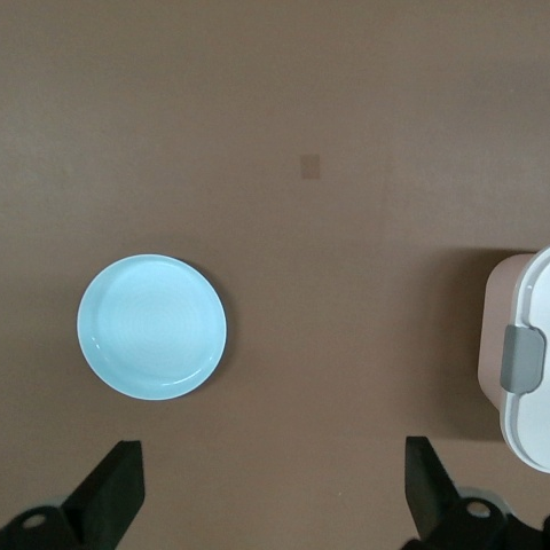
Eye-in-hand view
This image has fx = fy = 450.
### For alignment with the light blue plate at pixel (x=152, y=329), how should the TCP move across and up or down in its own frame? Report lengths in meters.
0.185 left / 0.036 down

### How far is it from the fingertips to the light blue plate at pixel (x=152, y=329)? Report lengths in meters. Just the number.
0.443

